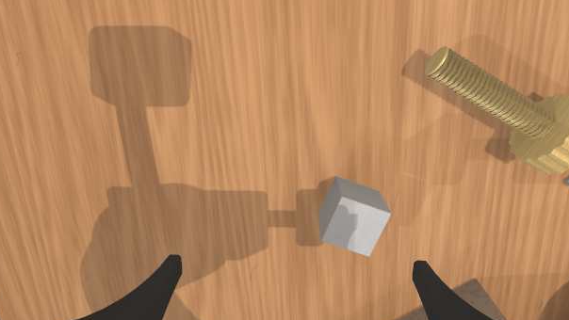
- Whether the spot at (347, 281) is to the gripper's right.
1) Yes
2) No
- 1
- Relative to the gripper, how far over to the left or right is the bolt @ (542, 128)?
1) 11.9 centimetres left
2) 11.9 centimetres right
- 2
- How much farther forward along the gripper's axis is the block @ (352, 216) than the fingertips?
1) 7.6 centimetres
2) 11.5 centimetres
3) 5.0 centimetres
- 3
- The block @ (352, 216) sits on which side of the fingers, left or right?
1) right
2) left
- 1
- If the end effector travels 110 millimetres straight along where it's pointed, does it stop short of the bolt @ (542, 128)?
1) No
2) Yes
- 1
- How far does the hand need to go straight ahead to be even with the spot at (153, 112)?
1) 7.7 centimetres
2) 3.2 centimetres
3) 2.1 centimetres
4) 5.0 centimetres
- 1
